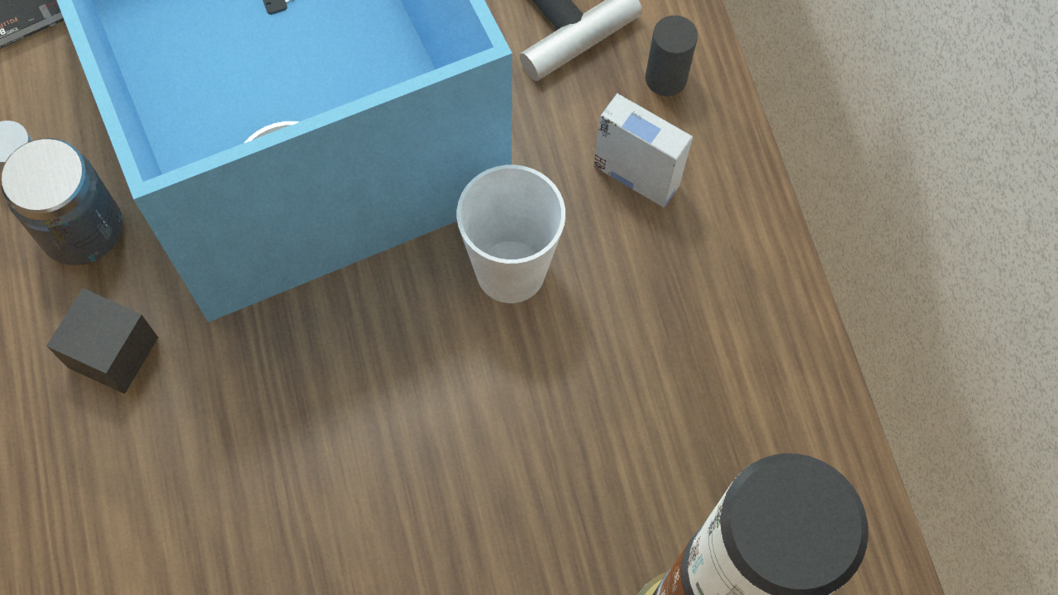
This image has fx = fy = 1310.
**Question:** Work out how far the cup at (511,230) is from the camera's viewpoint.
**Answer:** 104 centimetres

**Question:** Checking: how far is the cylinder at (670,55) from my camera right now?
**Answer:** 105 centimetres

**Question:** Distance of the jar at (61,201) from the lens?
**Answer:** 95 centimetres

**Question:** For this image, determine the depth of the box at (641,149).
**Answer:** 101 centimetres

**Question:** Give the 3D distance separating the jar at (61,201) and the cup at (511,230).
**Answer:** 34 centimetres

**Question:** From the viewpoint of this shot, is pixel (565,51) under 220 centimetres away?
**Answer:** yes

**Question:** I need to know which of pixel (182,171) and pixel (219,86) is farther from the camera.
**Answer:** pixel (219,86)

